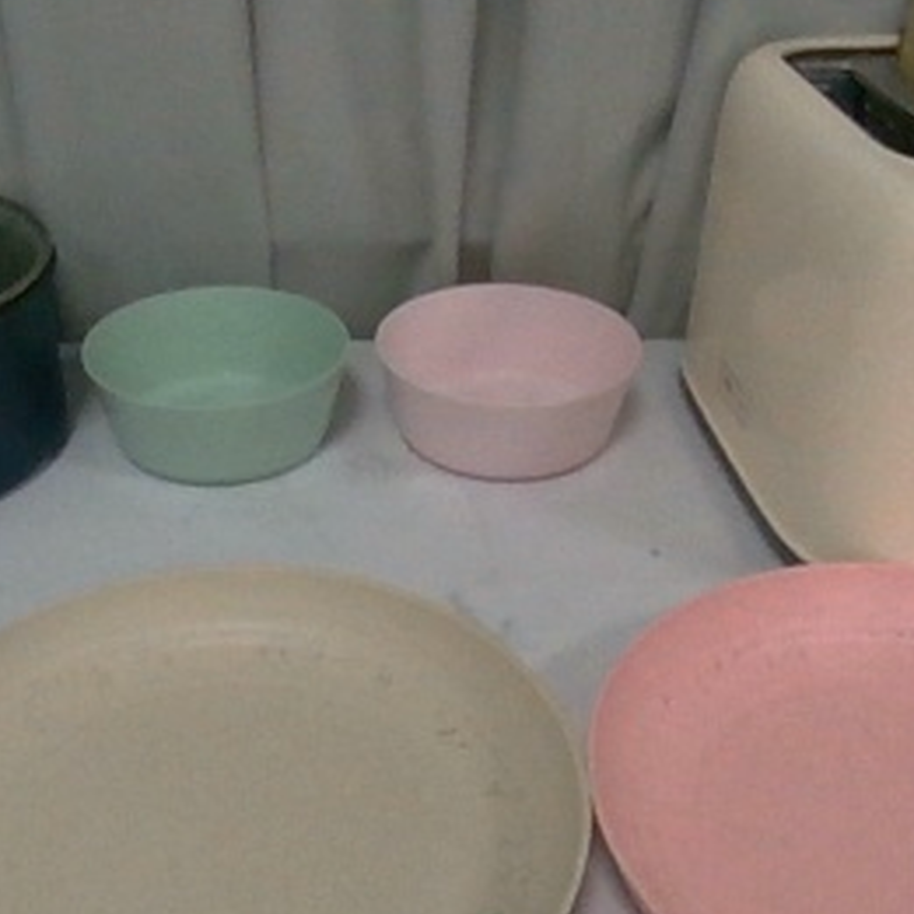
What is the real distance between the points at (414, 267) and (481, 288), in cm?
3.5
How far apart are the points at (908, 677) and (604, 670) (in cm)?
12.3
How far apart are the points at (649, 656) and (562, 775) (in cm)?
7.1
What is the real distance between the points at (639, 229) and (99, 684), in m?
0.35
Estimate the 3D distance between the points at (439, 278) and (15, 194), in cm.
20.4
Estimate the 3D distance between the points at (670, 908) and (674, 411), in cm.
31.1
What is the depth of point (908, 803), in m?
0.45
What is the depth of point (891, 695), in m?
0.49
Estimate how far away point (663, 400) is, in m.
0.65
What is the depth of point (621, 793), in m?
0.43
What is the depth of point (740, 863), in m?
0.42
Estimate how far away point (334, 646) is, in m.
0.49
